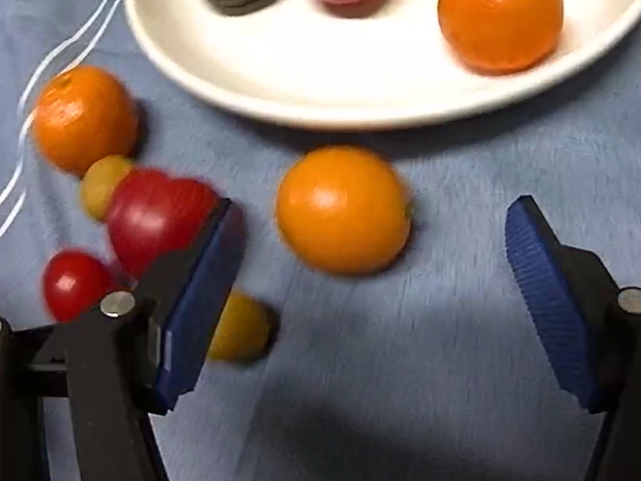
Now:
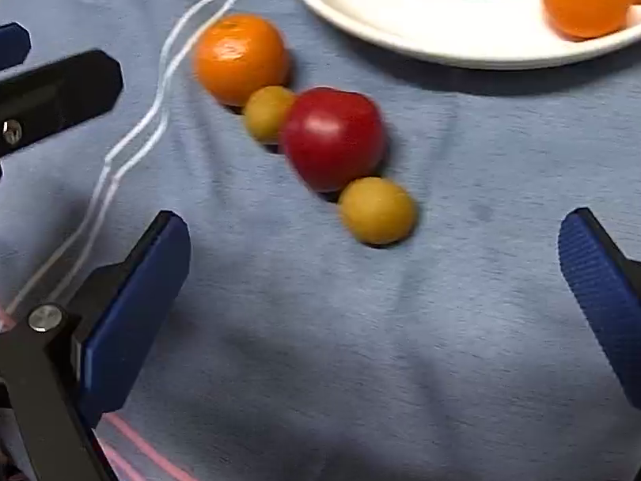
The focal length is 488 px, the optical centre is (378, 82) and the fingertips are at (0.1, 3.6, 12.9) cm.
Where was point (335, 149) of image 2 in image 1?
[159, 250]
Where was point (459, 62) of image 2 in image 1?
[324, 126]
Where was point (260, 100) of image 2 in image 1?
[96, 175]
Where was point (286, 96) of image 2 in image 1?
[123, 170]
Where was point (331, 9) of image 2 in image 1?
[167, 57]
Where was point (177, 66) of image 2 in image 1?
[29, 128]
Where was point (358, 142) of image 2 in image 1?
[184, 243]
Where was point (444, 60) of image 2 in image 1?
[299, 122]
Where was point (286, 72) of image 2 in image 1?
[133, 133]
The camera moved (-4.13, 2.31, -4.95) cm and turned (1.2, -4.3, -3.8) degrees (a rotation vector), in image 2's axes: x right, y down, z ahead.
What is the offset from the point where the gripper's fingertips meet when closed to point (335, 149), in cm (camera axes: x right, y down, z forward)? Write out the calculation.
In image 1: (159, 250)
Lens distortion: too large to triangulate
Estimated depth ~ 17.9 cm
Right of the camera = (x - centre x) * depth / focal length = (335 - 378) * 17.9 / 488 = -1.6 cm
Down from the camera = (y - centre y) * depth / focal length = (149 - 82) * 17.9 / 488 = 2.5 cm
From the fingertips = (right, down, depth) - fingertips = (-1.6, 2.5, 17.9) - (0.1, 3.6, 12.9) = (-1.7, -1.1, 5.0) cm
Between the fingers? no
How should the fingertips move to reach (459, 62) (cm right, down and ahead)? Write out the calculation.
In image 1: (324, 126)
Lens distortion: small
Without the rotation = (324, 126) rotated by (-1.2, 4.3, 3.8) degrees = (358, 134)
Parallax in x = 358 - 459 = -101 px
Pixels from centre = 358 - 378 = -20 px
Depth = (focal length * move right - pixels from centre * move ahead) / parallax = (488 * (-4.13) - (-20) * (-4.95)) / (-101) = (-2015.44 - 99) / (-101) = -2114.44 / (-101) = 20.9 cm
Right of the camera = (x - centre x) * depth / focal length = (459 - 378) * 20.9 / 488 = 3.5 cm
Down from the camera = (y - centre y) * depth / focal length = (62 - 82) * 20.9 / 488 = -0.9 cm
From the fingertips = (right, down, depth) - fingertips = (3.5, -0.9, 20.9) - (0.1, 3.6, 12.9) = (3.4, -4.5, 8.0) cm
Between the fingers? no
